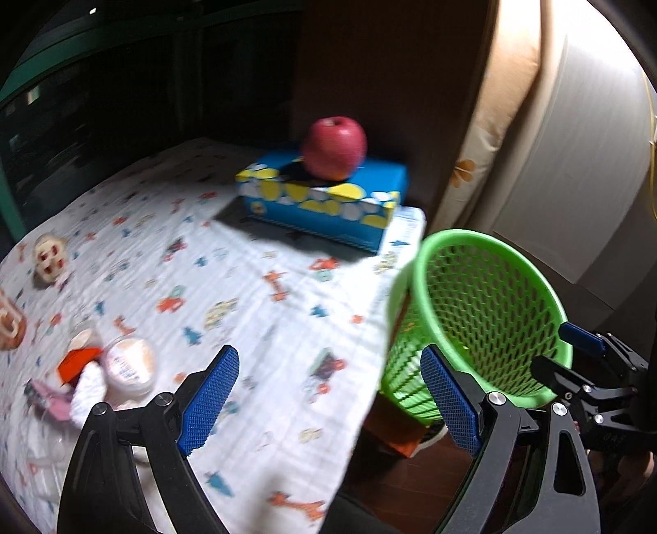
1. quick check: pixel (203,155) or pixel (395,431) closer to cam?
Pixel (395,431), by the look of it.
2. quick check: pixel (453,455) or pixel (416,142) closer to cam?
Pixel (416,142), by the look of it.
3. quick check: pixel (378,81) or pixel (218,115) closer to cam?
Pixel (378,81), by the look of it.
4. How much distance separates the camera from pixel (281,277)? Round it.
Estimated at 32 centimeters.
